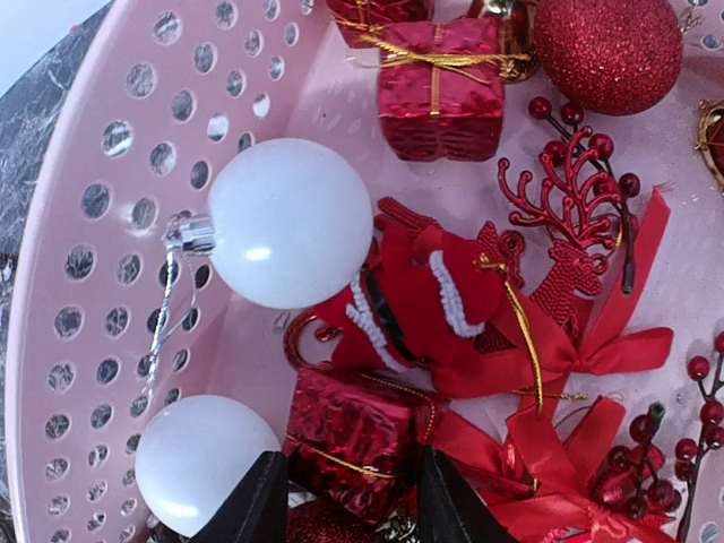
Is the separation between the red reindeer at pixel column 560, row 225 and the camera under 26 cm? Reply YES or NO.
YES
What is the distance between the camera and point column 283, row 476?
approx. 8.7 cm
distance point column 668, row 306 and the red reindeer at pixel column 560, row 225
approx. 5.0 cm
